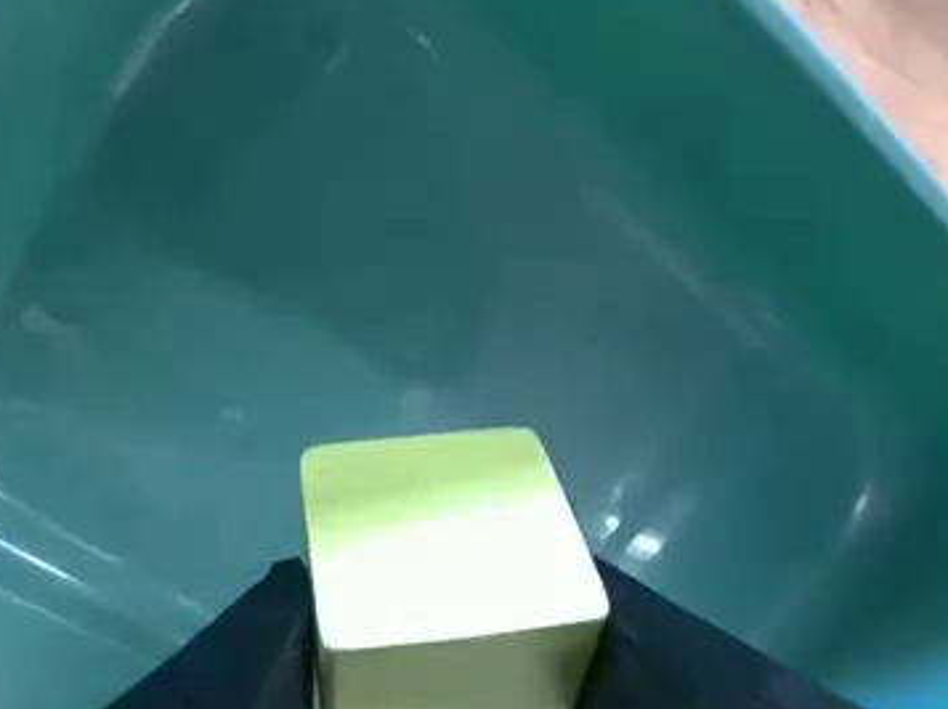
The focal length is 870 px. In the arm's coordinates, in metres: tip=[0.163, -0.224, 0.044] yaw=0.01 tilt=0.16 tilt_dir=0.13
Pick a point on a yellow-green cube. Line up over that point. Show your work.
Yellow-green cube: at (452, 593)
Where the gripper would land: (444, 593)
Offset right in the picture ≈ -0.005 m
Offset up in the picture ≈ 0.013 m
Picture right, in the arm's axes = (cos(yaw), sin(yaw)) = (cos(0.01), sin(0.01)) = (1.000, 0.010)
Picture up, in the arm's axes = (-sin(yaw), cos(yaw)) = (-0.010, 1.000)
Move = offset right × picture right + offset up × picture up = -0.005 × (1.000, 0.010) + 0.013 × (-0.010, 1.000) = (-0.005, 0.013) m
Target = tip + move = (0.163, -0.224) + (-0.005, 0.013) = (0.158, -0.211) m
Distance to move = √((-0.005)² + 0.013²) = 0.014 m
Already lined up (within 0.02 m)? 0.014 < 0.02, so yes
